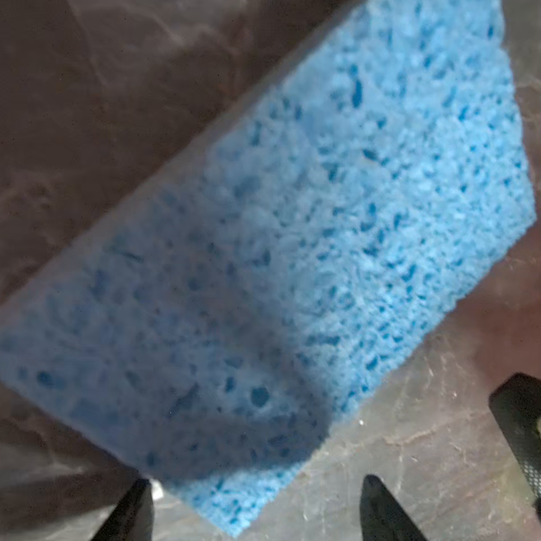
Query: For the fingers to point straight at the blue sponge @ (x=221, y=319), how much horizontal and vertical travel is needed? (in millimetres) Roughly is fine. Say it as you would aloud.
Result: six millimetres to the left and forty-seven millimetres up
